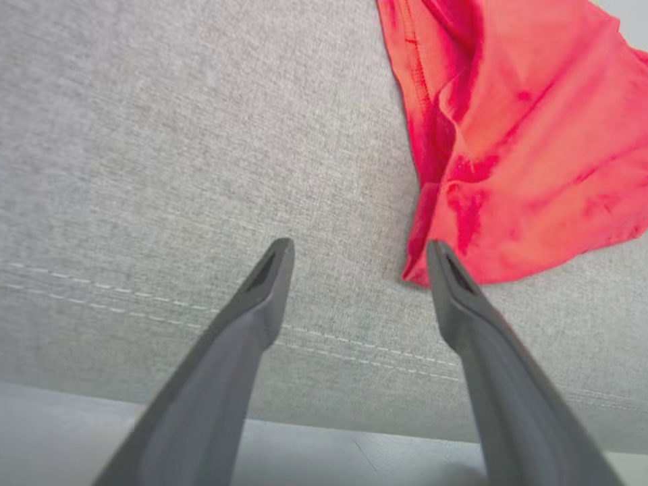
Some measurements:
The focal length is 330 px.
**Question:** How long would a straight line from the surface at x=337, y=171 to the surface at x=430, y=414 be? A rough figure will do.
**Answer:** approx. 137 mm

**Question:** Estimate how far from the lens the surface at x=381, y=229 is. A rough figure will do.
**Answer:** approx. 151 mm

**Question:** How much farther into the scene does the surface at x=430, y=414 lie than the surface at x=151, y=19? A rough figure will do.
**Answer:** approx. 41 mm

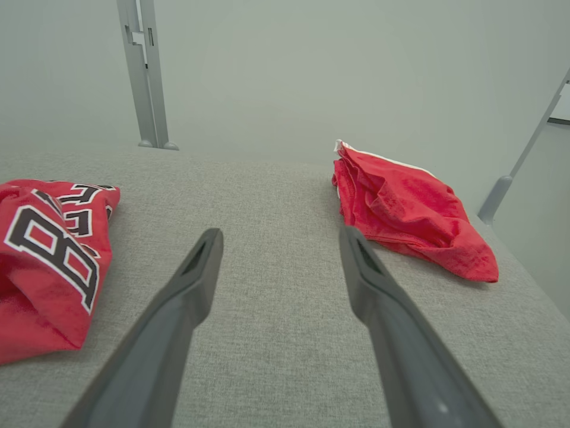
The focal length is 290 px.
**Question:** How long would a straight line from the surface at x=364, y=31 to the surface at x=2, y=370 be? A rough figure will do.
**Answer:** approx. 758 mm

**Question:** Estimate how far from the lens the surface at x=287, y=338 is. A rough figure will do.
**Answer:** approx. 208 mm

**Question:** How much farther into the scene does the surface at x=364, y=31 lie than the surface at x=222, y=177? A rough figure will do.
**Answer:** approx. 252 mm

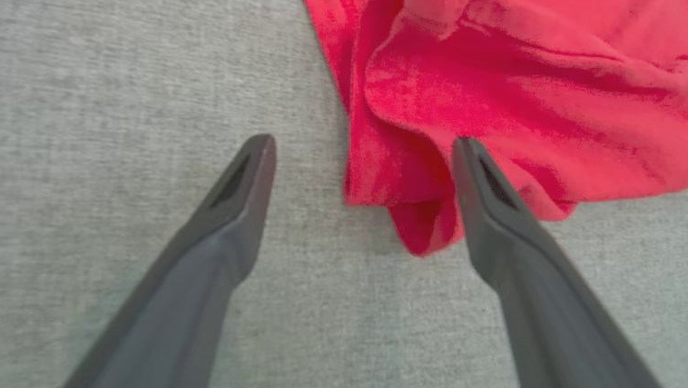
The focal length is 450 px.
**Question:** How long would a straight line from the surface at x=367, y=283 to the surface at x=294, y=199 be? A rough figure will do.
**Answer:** approx. 35 mm

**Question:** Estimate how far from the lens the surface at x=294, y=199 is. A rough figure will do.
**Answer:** approx. 133 mm

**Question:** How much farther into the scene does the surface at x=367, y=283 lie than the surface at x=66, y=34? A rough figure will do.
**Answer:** approx. 29 mm

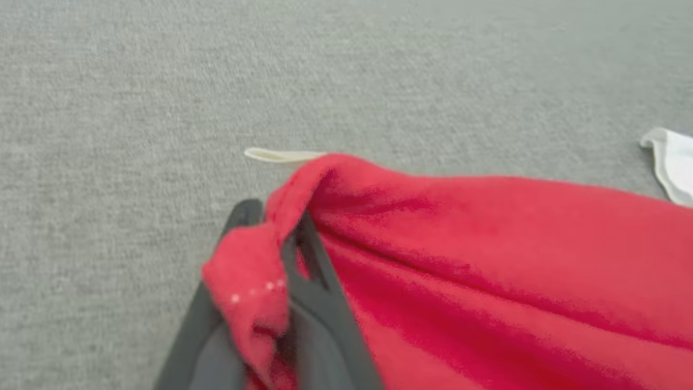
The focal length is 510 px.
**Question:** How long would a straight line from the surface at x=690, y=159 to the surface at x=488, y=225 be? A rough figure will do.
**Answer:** approx. 117 mm

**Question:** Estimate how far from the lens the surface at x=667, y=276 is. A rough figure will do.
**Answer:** approx. 149 mm

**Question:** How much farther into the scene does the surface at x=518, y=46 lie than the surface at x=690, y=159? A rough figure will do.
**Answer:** approx. 47 mm

